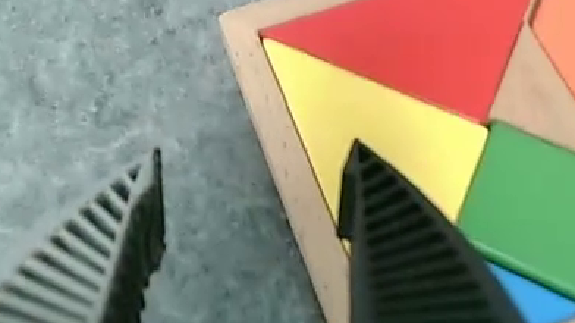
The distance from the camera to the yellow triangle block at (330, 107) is 18.7 centimeters.
